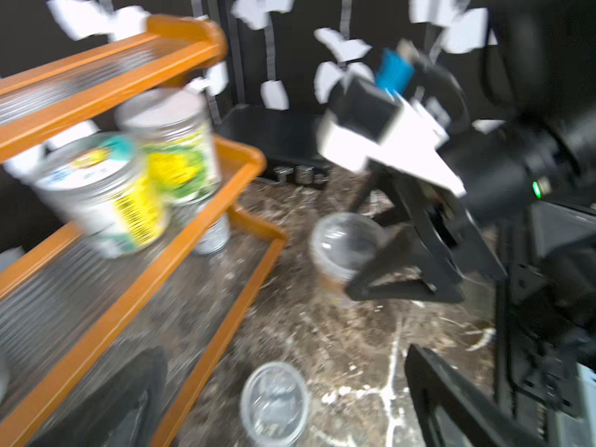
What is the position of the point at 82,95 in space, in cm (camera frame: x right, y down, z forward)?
(-15.6, -8.7, 17.1)

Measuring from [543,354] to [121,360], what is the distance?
551mm

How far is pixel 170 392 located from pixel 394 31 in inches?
26.58

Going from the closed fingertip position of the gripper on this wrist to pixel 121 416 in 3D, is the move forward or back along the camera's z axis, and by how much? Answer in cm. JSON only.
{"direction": "back", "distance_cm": 2.5}

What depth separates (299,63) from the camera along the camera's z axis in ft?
2.02

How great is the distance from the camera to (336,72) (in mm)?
590

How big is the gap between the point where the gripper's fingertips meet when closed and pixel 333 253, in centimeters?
13.3

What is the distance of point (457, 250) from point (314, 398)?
253mm

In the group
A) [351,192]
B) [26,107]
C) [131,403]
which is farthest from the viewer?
[351,192]

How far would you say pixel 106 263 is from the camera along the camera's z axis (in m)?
0.25

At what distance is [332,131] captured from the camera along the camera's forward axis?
145 mm

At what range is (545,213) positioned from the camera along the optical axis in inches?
20.49

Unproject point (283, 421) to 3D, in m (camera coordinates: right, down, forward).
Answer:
(-0.015, 0.181, 0.250)

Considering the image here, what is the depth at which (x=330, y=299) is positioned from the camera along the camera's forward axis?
39.5cm

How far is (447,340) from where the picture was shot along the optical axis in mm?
364

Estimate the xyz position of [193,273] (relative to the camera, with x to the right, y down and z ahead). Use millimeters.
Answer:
(-176, 78, 413)

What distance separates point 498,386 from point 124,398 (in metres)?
0.42

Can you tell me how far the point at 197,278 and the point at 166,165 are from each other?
21.2 cm

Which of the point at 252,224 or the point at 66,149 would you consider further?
the point at 252,224

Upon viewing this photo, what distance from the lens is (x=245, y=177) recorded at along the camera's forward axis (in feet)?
1.08

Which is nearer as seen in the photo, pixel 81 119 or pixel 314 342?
pixel 81 119

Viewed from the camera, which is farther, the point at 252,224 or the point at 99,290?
the point at 252,224

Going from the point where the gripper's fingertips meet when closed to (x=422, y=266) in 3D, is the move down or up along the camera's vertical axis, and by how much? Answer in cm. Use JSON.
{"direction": "up", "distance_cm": 2.2}

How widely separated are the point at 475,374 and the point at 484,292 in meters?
0.13

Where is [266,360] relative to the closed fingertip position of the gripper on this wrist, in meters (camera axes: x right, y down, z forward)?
(-0.039, 0.123, 0.242)

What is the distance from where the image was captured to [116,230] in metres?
0.23

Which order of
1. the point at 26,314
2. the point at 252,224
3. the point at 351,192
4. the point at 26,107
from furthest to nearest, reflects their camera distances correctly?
the point at 351,192
the point at 252,224
the point at 26,314
the point at 26,107
